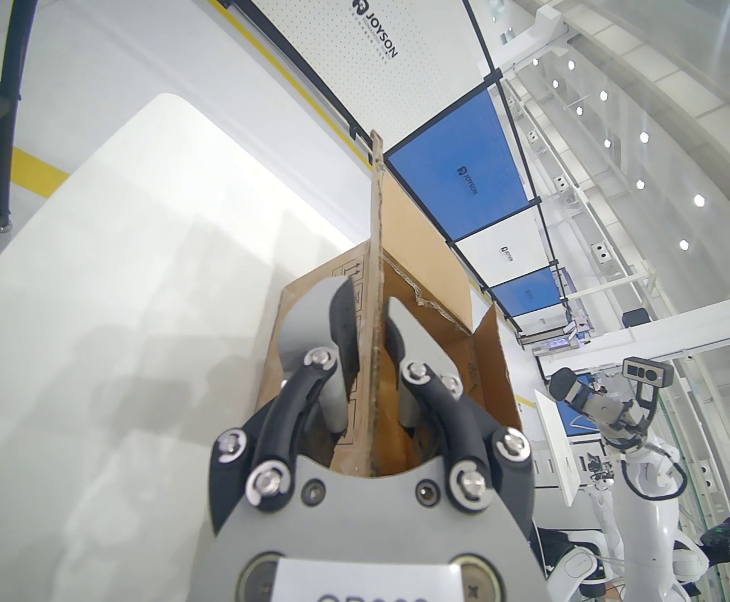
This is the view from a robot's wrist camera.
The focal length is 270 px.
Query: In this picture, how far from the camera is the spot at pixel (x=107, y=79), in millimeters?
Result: Approximately 822 millimeters.
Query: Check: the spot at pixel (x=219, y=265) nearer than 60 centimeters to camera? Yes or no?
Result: Yes.
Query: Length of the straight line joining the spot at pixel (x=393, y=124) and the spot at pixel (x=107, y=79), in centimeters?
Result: 183.2 centimeters
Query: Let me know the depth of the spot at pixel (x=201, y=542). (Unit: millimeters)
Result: About 219 millimeters from the camera.
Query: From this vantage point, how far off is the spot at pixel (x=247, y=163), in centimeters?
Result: I'd say 40.4 centimeters.
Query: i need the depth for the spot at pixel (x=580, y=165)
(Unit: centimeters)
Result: Around 626.9 centimeters.
